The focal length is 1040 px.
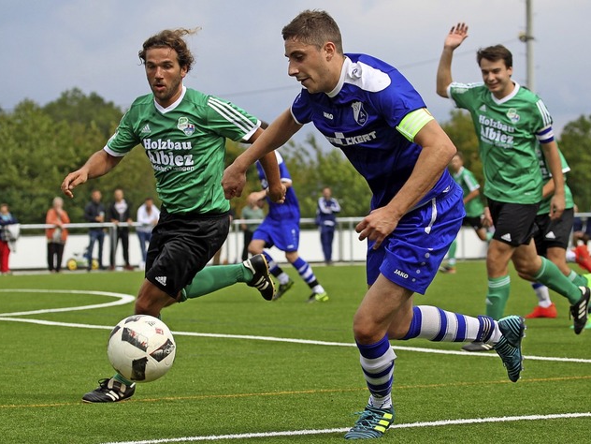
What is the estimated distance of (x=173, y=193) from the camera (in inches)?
302

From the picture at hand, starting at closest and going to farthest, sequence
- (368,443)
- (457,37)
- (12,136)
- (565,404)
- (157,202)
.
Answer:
(368,443)
(565,404)
(457,37)
(157,202)
(12,136)

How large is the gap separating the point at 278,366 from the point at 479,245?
27.5 m

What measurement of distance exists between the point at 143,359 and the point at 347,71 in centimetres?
212

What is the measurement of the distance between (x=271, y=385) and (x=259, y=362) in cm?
131

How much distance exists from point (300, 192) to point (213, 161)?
50019 mm

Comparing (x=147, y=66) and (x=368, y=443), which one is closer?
(x=368, y=443)

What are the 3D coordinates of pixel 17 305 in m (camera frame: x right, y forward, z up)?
(-4.14, 15.52, -1.25)

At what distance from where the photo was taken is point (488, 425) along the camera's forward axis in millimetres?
5649

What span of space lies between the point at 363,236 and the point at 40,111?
65516 mm

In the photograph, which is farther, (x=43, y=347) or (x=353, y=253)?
(x=353, y=253)

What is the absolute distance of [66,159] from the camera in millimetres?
64675

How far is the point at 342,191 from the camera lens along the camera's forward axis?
5172 cm

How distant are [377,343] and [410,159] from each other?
99 centimetres

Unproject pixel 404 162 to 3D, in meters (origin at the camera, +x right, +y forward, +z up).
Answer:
(0.58, 5.57, 0.32)

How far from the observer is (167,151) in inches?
300

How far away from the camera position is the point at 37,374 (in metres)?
8.11

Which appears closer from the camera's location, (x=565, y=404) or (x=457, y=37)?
(x=565, y=404)

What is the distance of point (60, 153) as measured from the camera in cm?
6389

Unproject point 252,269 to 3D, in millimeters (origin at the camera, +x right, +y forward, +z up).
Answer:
(-375, 8992, -407)

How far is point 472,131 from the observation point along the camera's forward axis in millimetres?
72761

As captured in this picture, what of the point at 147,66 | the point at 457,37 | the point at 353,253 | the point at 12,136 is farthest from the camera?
the point at 12,136

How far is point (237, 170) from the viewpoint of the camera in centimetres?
598
